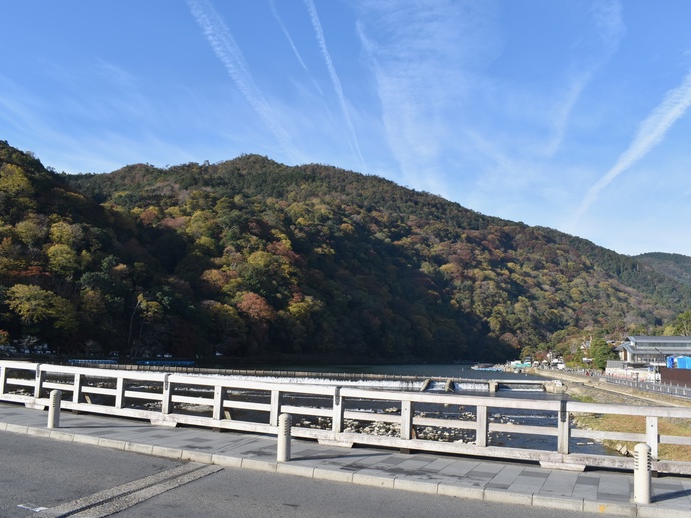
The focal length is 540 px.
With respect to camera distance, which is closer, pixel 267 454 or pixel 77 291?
pixel 267 454

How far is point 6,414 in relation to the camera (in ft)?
48.1

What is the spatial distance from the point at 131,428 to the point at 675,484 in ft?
37.0

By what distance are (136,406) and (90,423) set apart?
17.3 metres

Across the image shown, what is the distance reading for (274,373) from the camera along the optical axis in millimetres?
52776

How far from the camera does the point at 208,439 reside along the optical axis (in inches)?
457

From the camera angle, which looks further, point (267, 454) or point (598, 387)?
point (598, 387)

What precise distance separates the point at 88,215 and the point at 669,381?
73746 millimetres

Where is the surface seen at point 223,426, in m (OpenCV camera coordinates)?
(-2.81, 3.86, 12.55)

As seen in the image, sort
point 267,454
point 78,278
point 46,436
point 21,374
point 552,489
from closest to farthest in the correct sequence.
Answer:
point 552,489, point 267,454, point 46,436, point 21,374, point 78,278

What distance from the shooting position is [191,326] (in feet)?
239

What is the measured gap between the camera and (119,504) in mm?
7258

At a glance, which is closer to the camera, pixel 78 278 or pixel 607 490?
pixel 607 490

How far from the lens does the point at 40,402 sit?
52.6 feet

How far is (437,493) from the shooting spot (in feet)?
26.2

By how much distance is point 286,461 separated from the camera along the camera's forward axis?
941 centimetres

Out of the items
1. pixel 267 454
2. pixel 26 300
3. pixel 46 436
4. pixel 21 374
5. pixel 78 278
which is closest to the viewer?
pixel 267 454

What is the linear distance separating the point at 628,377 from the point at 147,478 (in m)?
73.6

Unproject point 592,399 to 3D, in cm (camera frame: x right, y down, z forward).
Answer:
(2345, 1334, 5079)

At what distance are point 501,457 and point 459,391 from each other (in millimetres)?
45913

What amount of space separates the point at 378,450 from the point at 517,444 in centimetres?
1629

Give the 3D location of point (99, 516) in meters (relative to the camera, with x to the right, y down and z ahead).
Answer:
(-3.04, 3.19, 6.78)

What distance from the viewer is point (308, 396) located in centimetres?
4277
